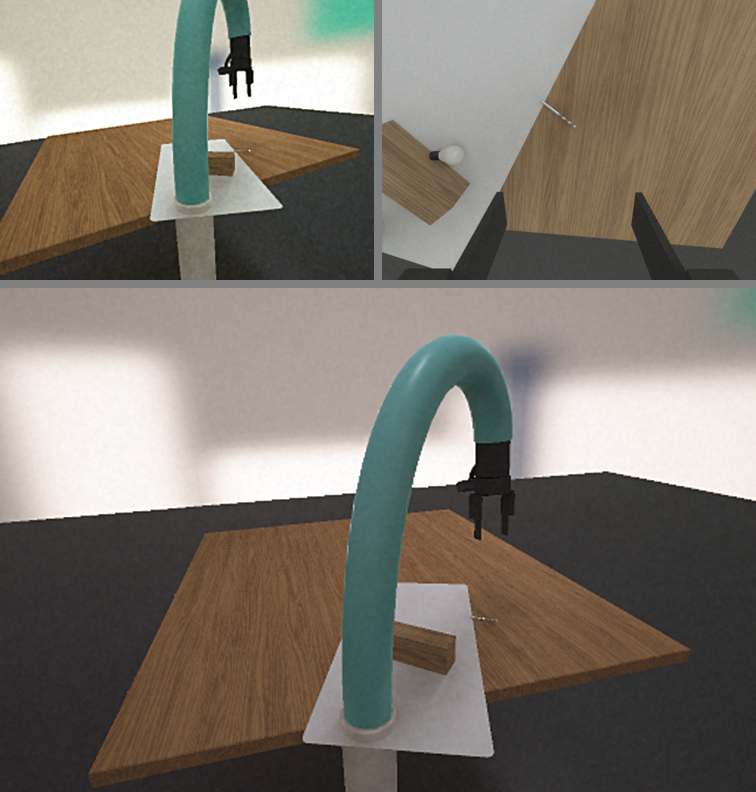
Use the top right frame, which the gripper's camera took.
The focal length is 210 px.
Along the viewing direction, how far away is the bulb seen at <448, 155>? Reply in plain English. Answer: Roughly 29.2 centimeters.
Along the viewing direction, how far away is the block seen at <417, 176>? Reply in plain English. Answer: Roughly 27.6 centimeters.
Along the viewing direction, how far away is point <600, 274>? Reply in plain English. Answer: Roughly 135.7 centimeters.
